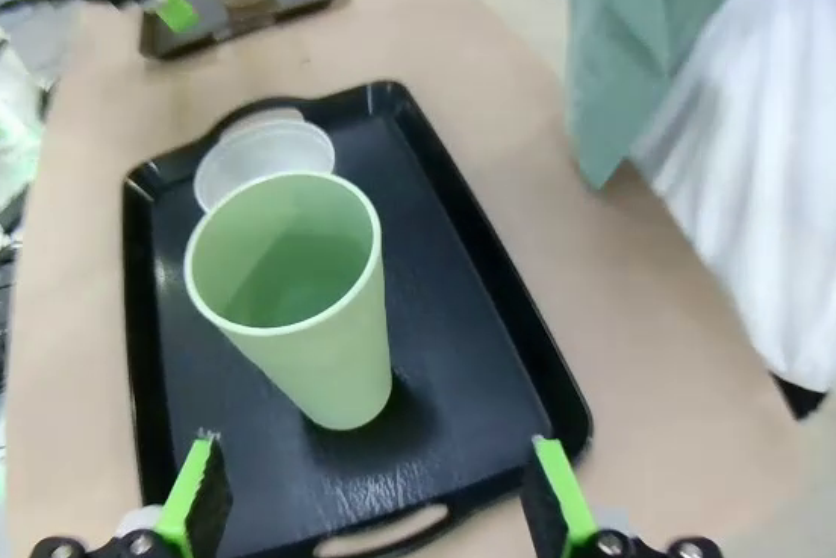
For my lab report, what is the width of the dark tray at pixel (x=485, y=382) in inches? Digits only. Answer: 11.5
Tell me which of the pale green cup and the dark tray at pixel (x=485, y=382) is more distant from the lens. Answer: dark tray
